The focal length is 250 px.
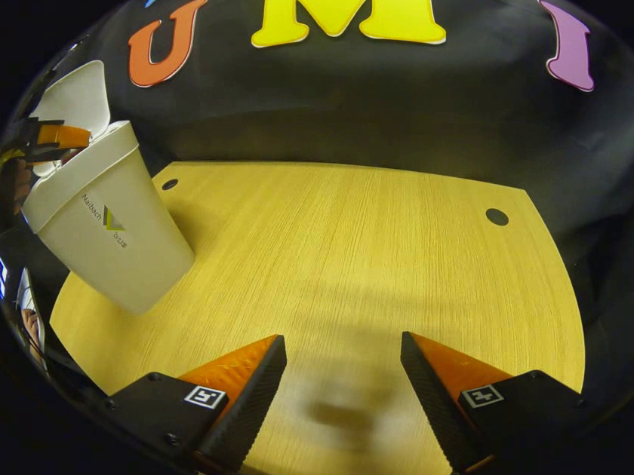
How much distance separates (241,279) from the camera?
356 millimetres

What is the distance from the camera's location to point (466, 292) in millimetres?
291

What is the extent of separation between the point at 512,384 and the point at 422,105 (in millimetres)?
467

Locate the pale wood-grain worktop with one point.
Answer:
(375, 255)

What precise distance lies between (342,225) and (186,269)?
0.29m

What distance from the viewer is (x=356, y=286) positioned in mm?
328

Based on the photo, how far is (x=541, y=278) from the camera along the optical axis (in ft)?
0.89

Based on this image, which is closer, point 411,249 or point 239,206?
point 411,249

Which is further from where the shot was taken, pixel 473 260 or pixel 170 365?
pixel 473 260

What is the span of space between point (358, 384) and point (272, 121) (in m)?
0.55

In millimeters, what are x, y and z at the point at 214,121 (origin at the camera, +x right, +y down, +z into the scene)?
(-259, -313, 483)

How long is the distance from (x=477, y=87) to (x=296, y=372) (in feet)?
1.89

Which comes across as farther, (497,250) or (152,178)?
(152,178)

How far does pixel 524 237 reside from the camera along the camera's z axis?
1.119ft

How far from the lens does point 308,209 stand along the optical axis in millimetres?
452

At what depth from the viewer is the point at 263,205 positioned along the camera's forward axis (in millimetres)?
474

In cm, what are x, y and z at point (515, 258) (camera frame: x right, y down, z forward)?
(34.2, 4.6, 31.3)

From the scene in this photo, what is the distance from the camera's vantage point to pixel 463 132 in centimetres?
36.5
